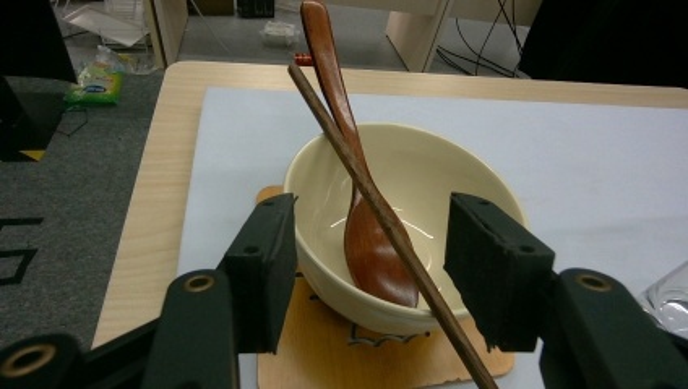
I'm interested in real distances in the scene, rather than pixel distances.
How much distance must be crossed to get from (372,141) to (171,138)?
190mm

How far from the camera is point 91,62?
4.655 ft

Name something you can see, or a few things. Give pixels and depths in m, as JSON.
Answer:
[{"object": "wooden coaster", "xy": [325, 357], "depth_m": 0.179}, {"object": "reddish-brown spoon", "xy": [370, 243], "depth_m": 0.186}, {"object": "cream bowl", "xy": [455, 174], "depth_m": 0.211}]

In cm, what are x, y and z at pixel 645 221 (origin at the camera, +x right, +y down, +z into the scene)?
(25.9, 2.2, 29.8)

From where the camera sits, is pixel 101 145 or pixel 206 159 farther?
pixel 101 145

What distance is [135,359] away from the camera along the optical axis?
6.3cm

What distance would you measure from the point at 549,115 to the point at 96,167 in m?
1.213

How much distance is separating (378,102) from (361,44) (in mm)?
1859

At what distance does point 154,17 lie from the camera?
1369 millimetres

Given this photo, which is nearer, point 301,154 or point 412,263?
point 412,263

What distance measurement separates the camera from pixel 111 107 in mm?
1284

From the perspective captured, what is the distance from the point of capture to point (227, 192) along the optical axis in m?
0.246

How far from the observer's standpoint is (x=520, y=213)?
179 mm

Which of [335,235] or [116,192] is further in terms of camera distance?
[116,192]

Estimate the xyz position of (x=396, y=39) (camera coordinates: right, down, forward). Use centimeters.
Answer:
(31.3, -90.4, 203.5)

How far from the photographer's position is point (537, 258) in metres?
0.070

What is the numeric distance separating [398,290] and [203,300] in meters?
0.134

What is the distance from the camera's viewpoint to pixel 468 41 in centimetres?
225.6
